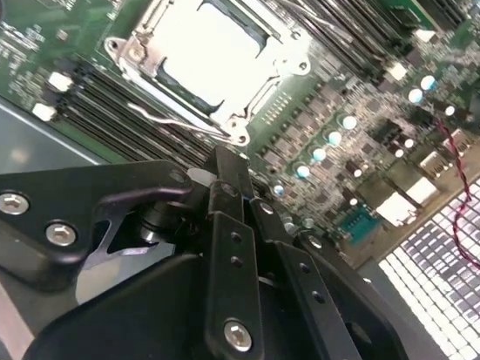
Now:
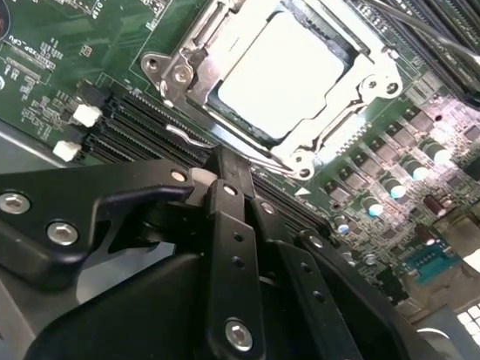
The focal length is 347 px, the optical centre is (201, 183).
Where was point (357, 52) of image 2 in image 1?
[269, 36]
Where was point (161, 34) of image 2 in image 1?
[119, 22]
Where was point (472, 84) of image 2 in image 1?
[365, 64]
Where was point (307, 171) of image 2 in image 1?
[243, 138]
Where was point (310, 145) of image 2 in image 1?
[243, 113]
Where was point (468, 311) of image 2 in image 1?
[386, 258]
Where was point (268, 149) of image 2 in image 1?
[208, 116]
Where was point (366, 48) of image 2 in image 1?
[277, 34]
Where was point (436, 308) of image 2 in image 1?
[364, 260]
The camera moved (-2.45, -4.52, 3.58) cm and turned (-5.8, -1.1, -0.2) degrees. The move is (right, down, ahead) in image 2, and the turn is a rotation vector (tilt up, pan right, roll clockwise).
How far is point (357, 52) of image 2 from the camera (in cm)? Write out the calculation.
Match in image 1: (269, 36)
Lens distortion: small
Without the rotation = (269, 36) rotated by (5.8, 1.1, 0.2) degrees = (280, -8)
Shift in x = 280 - 357 = -77 px
Pixels from centre = 280 - 201 = 79 px
Depth = (focal length * move right - pixels from centre * move ahead) / shift = (347 * (-2.45) - 79 * 3.58) / (-77) = (-850.15 - 282.82) / (-77) = -1132.97 / (-77) = 14.7 cm
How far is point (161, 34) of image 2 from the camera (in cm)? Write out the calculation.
Match in image 1: (119, 22)
Lens distortion: small
Without the rotation = (119, 22) rotated by (5.8, 1.1, 0.2) degrees = (122, -22)
Shift in y = -22 - 34 = -56 px
Pixels from centre = -22 - 183 = -205 px
Depth = (focal length * move down - pixels from centre * move ahead) / shift = (347 * (-4.52) - (-205) * 3.58) / (-56) = (-1568.44 - (-733.9)) / (-56) = -834.54 / (-56) = 14.9 cm
